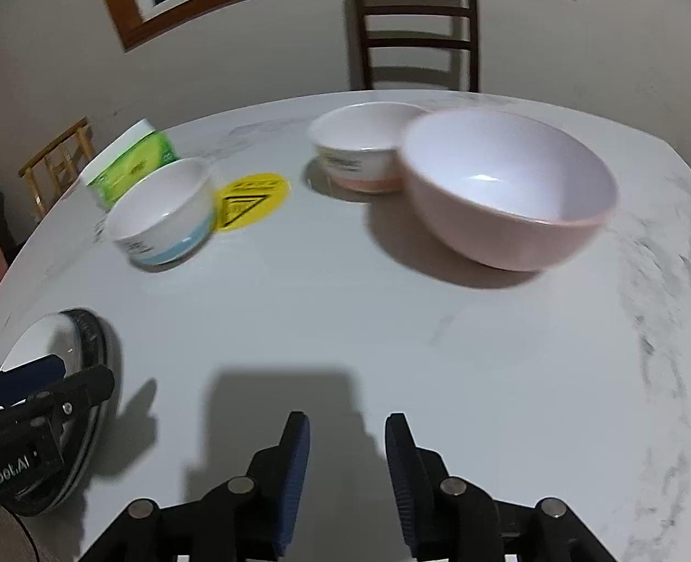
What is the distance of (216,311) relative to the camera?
24.5 cm

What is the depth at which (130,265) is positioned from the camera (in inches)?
12.22

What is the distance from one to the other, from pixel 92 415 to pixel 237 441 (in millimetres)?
111

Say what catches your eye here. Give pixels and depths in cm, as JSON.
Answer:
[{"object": "small cream bowl", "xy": [363, 153], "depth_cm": 24.6}, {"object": "pink bowl", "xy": [508, 188], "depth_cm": 25.2}]

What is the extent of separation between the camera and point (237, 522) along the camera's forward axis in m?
0.06

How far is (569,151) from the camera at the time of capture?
0.657ft

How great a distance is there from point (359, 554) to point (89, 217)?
0.57 meters

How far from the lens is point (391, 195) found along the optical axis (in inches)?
11.96

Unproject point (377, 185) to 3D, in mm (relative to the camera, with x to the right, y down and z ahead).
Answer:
(27, -81, 273)

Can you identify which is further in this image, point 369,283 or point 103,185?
point 103,185

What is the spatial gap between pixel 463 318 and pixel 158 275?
268 mm

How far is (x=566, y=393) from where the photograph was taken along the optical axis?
16.4cm

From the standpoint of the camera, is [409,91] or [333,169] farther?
[409,91]

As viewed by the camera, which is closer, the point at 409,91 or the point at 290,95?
the point at 409,91

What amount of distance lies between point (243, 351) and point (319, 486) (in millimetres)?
105

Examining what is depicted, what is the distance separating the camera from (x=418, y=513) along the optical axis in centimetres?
6.4

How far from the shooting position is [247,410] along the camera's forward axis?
0.621 feet

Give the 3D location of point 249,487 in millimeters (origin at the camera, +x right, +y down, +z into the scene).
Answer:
(-24, 49, 68)
